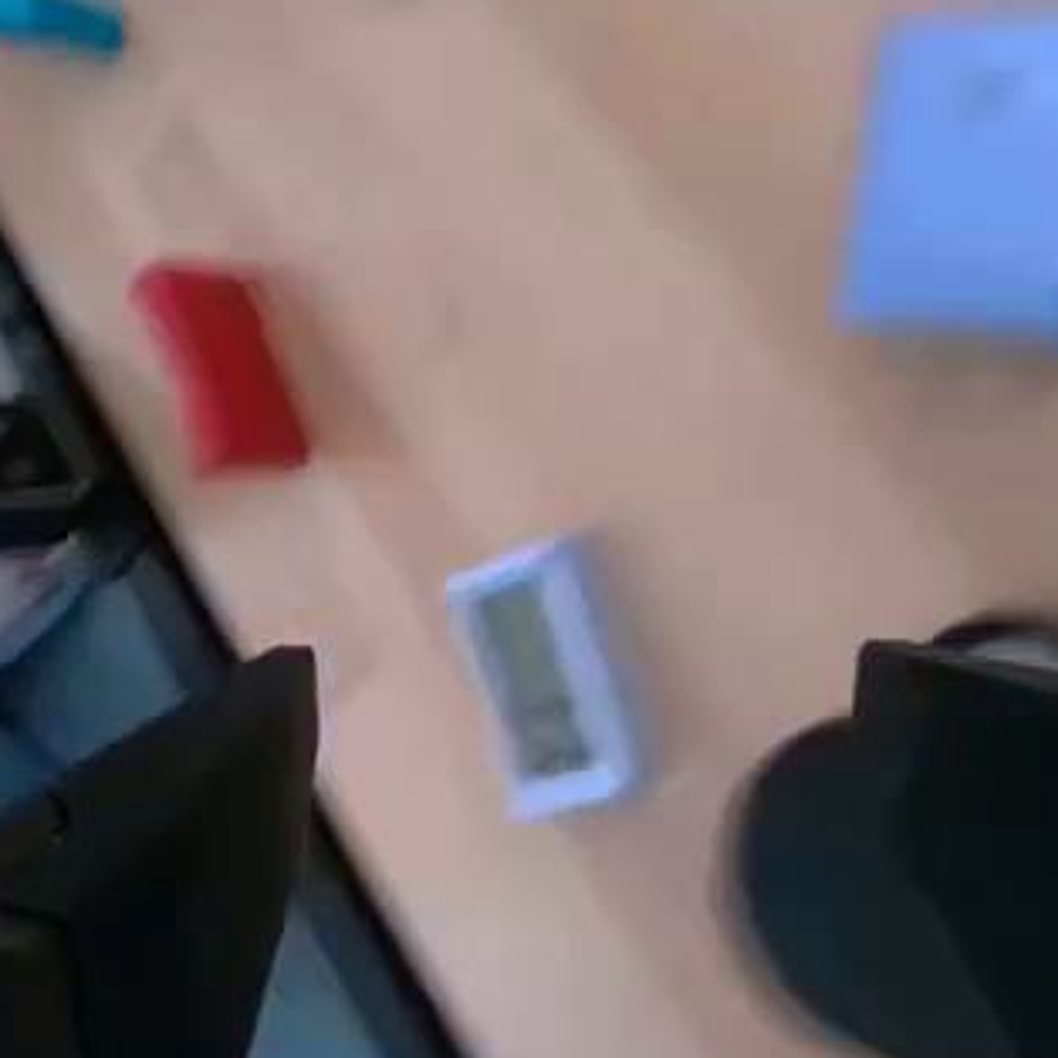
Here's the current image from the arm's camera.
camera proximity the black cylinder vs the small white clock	the black cylinder
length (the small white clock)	0.064 m
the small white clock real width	0.036 m
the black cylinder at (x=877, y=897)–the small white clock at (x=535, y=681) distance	0.135 m
